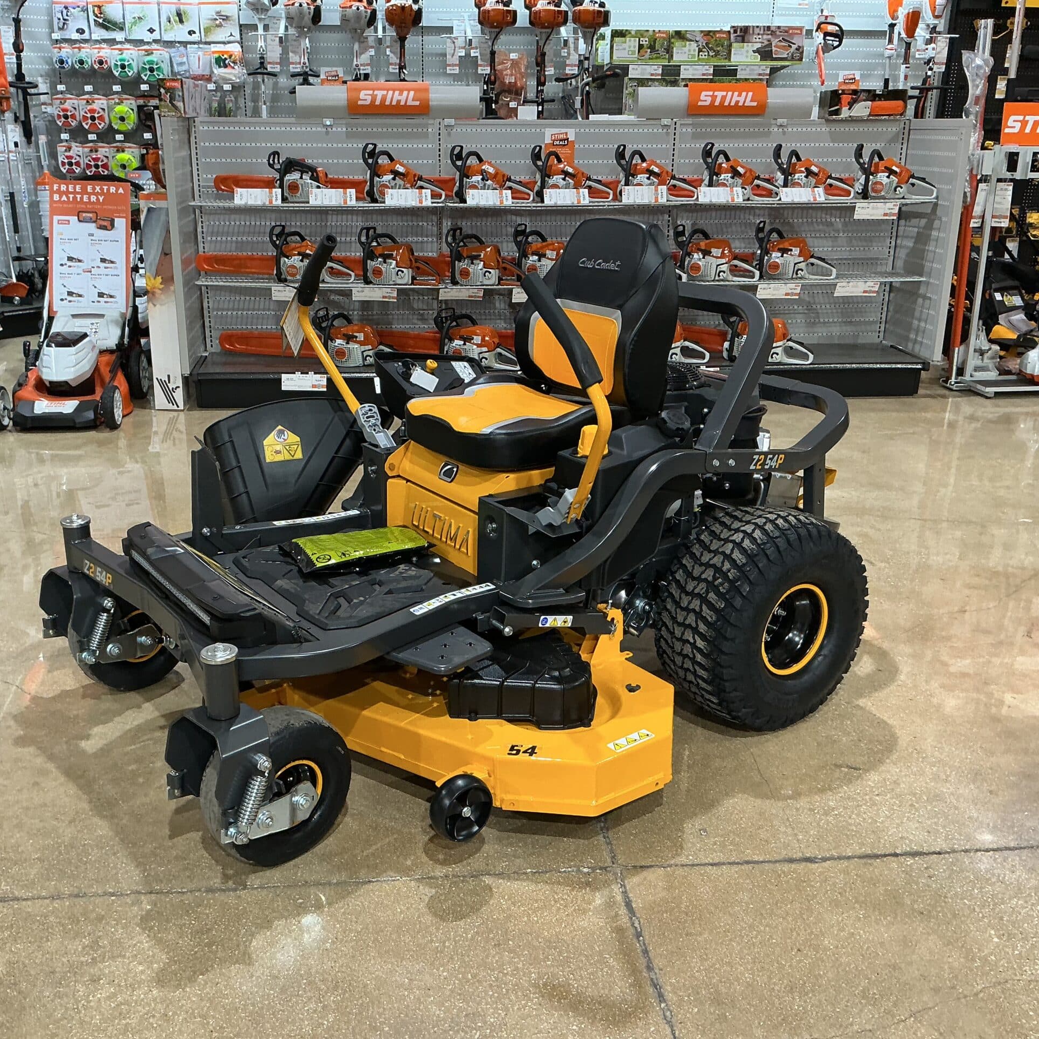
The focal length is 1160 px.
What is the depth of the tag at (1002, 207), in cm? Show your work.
Opposite edges: (1004, 181), (999, 227)
Physical span ≈ 24.1 cm
Span in the image = √((1004 − 999)² + (227 − 181)²) = 46 px
Depth = focal length × physical span / span in the image = 1160 × 24.1 / 46 = 607.7 cm
